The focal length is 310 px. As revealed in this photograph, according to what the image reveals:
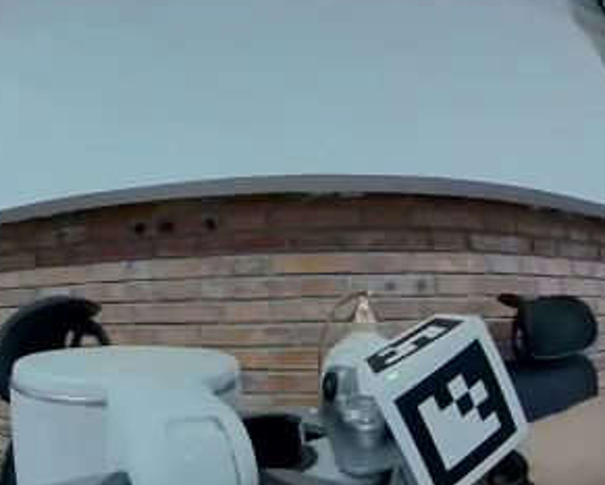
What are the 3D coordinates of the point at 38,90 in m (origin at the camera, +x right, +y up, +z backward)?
(-0.695, 0.494, -0.689)

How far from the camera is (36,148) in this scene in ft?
2.10

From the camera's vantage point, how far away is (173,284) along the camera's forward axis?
2.412 ft

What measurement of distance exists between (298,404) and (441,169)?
25.46 inches

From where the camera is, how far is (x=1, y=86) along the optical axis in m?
0.68

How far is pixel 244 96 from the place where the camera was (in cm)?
74.8

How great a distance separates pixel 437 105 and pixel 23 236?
1.19 m

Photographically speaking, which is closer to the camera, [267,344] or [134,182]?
[134,182]

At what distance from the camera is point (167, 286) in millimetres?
731

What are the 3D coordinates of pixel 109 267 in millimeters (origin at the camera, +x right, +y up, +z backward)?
(-495, -47, -718)

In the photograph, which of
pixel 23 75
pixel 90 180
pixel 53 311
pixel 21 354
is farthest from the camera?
pixel 23 75

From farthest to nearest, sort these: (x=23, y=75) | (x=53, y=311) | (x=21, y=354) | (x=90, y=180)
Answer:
(x=23, y=75) → (x=90, y=180) → (x=53, y=311) → (x=21, y=354)

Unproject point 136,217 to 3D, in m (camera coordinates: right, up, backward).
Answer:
(-0.427, 0.083, -0.764)

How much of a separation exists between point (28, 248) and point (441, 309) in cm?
116.1

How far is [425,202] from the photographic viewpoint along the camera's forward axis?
35.38 inches

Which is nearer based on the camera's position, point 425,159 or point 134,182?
point 134,182

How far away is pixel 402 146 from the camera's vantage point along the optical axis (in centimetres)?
77.6

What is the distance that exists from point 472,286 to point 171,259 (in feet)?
2.62

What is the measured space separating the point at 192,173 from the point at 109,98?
0.33m

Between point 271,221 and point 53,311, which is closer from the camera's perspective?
point 53,311

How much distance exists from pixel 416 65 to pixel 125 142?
30.18 inches

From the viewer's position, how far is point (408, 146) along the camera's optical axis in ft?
2.56

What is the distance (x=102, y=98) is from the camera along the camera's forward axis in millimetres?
701
